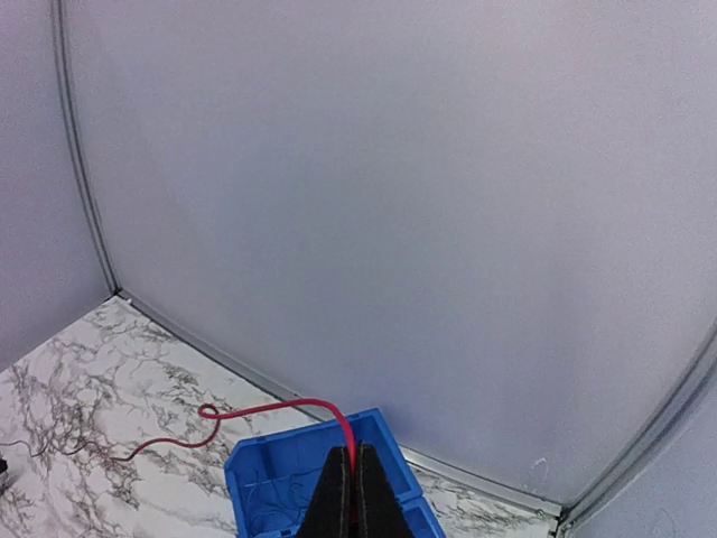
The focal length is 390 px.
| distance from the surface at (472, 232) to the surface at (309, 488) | 0.435 metres |
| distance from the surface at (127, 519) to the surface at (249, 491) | 0.207 metres |
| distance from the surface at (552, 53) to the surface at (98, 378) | 0.912 metres |
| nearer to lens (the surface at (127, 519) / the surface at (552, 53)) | The surface at (552, 53) |
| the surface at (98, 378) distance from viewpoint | 0.674 metres |
